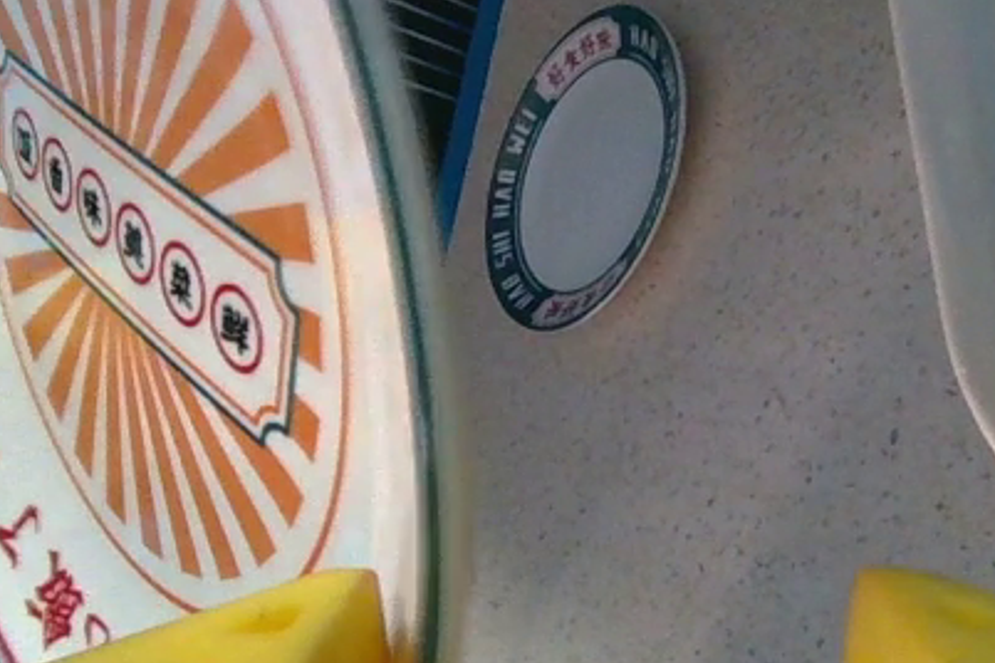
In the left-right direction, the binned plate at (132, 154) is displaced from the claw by 0.062 m left.
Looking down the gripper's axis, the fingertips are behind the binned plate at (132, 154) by 0.049 m.
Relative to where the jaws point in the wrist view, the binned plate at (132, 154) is 0.029 m up.
